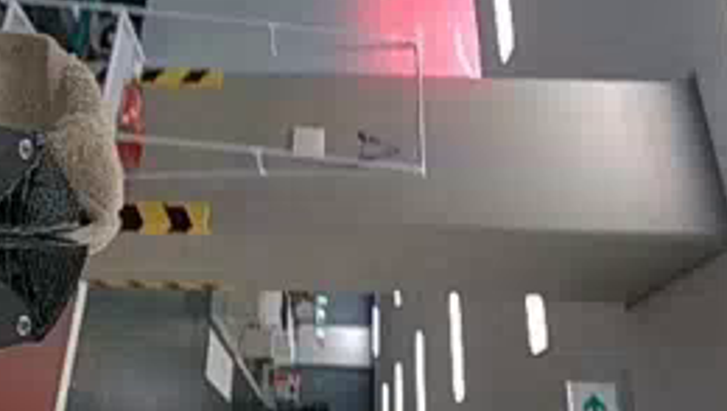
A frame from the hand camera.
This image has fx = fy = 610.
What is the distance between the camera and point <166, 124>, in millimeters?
approx. 2367 millimeters
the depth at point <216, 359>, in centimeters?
approx. 689.2 centimeters
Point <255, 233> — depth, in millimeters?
approx. 2250 millimeters
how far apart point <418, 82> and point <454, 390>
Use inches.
approx. 196.9 inches
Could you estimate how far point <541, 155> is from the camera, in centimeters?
approx. 239.1 centimeters
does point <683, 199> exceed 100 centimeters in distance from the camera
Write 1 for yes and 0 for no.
1
